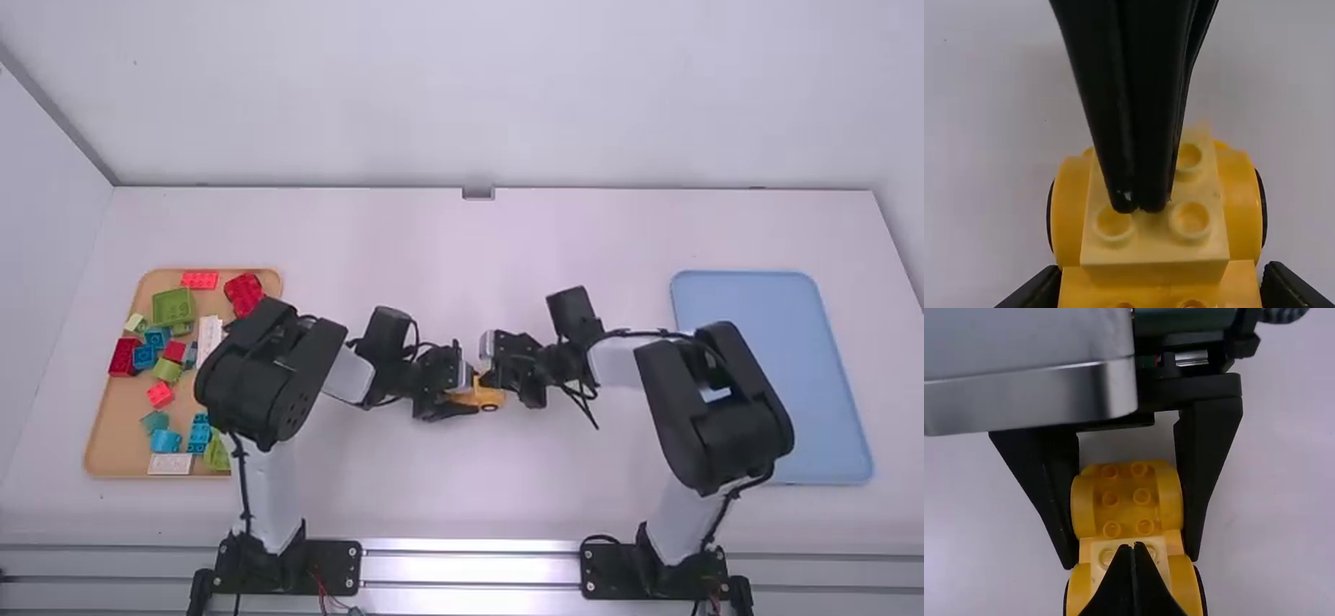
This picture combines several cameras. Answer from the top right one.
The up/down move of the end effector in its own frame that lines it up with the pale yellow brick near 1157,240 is 26mm up.
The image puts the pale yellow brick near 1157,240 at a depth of 72mm.
